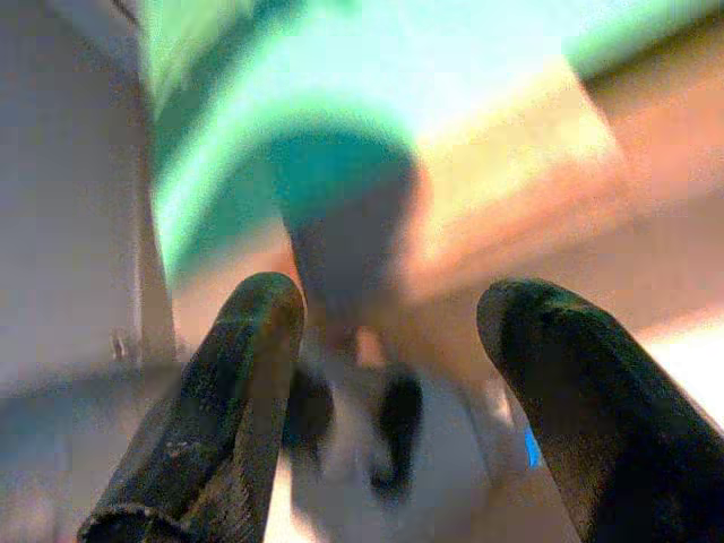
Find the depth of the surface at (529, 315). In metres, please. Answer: about 0.084 metres
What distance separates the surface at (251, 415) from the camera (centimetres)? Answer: about 6.5 centimetres
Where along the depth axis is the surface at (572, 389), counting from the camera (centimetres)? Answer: about 7.0 centimetres
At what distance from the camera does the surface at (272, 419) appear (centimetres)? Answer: about 7.6 centimetres
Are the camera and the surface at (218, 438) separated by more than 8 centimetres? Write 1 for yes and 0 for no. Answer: 0
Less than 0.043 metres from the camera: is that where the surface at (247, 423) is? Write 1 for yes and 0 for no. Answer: 0
